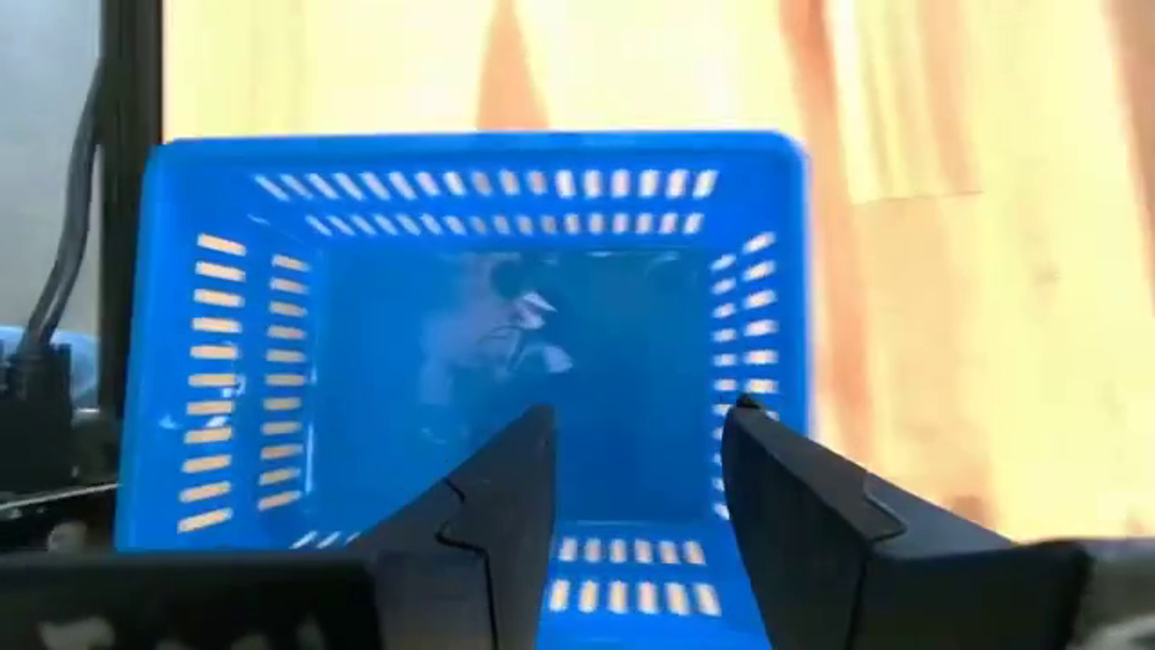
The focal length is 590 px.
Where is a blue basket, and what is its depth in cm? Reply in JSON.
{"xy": [403, 286], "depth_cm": 18.8}
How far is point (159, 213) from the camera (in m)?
0.134
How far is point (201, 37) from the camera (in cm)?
20.1
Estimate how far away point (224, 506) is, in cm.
15.4
